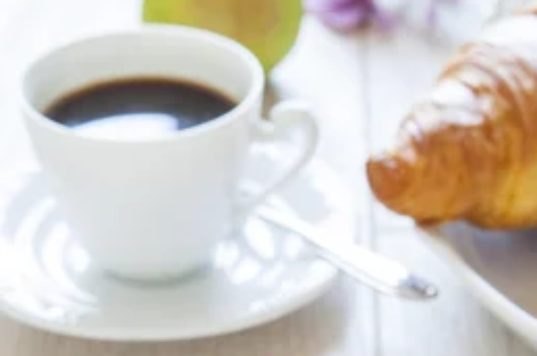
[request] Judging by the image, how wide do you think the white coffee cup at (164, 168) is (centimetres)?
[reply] 8.6 centimetres.
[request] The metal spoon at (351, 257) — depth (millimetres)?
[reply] 875 millimetres.
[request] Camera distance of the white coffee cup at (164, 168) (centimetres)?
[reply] 84.8 centimetres.
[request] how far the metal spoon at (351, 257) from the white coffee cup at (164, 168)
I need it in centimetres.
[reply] 7.3 centimetres.
